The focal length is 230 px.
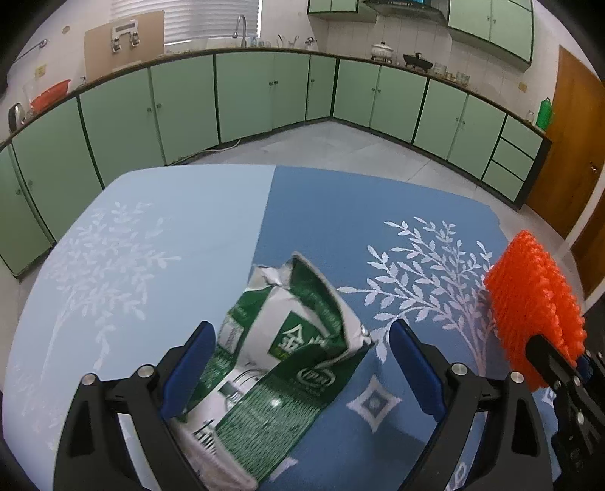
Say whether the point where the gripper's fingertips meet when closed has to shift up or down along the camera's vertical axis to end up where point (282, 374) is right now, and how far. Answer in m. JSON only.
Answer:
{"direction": "down", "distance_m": 0.020}

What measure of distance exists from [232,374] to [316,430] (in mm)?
55

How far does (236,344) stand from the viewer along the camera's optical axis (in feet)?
0.368

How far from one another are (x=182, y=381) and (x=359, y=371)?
0.095m

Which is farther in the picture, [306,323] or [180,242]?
[180,242]

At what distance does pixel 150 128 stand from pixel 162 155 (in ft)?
0.677

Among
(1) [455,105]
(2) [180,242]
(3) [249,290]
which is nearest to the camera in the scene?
(3) [249,290]

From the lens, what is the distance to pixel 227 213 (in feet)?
0.670

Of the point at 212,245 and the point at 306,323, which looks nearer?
the point at 306,323

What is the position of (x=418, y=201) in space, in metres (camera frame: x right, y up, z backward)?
(0.137, 0.065, -0.246)

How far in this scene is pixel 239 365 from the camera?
0.112 metres

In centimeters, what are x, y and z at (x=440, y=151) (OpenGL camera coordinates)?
(120.3, 92.2, -161.5)

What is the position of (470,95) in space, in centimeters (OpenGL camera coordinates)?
(132.0, 127.2, -111.8)

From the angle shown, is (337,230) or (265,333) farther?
(337,230)

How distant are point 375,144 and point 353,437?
2.067m

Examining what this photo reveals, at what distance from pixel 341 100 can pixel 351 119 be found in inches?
9.00

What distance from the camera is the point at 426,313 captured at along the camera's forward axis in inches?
5.79

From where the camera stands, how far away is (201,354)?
0.298 ft

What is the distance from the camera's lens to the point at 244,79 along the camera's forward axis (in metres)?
1.211

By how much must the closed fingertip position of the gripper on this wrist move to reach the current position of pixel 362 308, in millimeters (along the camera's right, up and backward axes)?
(40, 1, -19)

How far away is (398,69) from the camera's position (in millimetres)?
1390

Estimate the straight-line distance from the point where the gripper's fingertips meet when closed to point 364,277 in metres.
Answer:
0.062

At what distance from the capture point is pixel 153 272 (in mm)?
155

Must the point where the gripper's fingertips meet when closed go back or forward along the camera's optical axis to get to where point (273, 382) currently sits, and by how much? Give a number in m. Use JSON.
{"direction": "back", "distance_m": 0.028}

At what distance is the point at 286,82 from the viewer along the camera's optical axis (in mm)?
1473

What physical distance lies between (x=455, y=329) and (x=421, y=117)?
210.0cm

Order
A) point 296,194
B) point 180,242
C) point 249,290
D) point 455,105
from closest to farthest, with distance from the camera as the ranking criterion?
point 249,290, point 180,242, point 296,194, point 455,105
